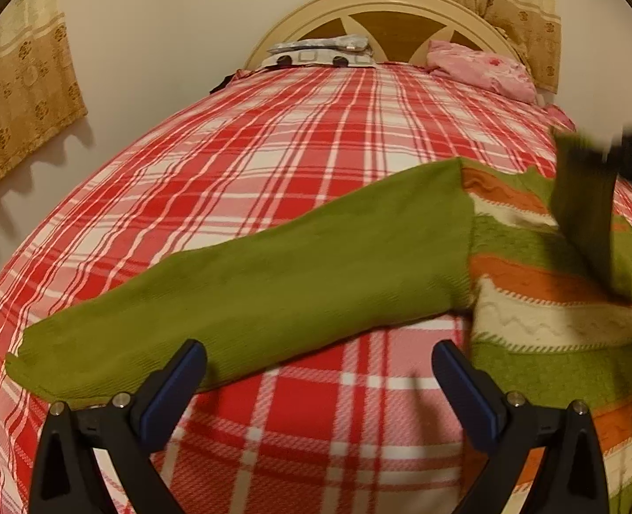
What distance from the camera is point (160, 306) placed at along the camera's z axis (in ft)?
0.522

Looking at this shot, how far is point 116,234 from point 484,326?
13.22 inches

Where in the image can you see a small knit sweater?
[559, 298]

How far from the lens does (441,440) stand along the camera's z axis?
0.101 metres

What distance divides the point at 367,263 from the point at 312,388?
85mm

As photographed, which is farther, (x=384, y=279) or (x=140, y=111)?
(x=140, y=111)

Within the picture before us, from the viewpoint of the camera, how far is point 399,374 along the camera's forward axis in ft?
0.428

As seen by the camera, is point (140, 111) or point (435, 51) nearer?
point (435, 51)

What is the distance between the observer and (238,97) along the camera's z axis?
635 mm

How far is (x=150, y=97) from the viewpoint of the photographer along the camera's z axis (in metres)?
1.249

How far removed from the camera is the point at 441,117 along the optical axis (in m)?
0.444

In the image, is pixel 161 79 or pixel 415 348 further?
pixel 161 79

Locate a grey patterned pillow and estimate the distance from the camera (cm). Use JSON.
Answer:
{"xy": [321, 54], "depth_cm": 105.9}

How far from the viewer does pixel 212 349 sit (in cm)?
13.2

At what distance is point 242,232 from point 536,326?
9.27 inches

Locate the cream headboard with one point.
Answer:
(383,7)

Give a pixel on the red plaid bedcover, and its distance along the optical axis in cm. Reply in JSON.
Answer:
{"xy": [281, 148], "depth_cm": 33.3}

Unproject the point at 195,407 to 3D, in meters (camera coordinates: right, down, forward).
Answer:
(-0.066, 0.081, 0.119)

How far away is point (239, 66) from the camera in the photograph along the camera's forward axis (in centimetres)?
143.6

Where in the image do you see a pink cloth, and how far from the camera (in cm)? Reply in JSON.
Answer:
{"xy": [484, 69], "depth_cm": 84.7}

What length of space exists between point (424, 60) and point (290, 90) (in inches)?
43.90

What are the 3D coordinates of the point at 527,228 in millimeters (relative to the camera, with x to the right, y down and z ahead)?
(197, -28, 194)
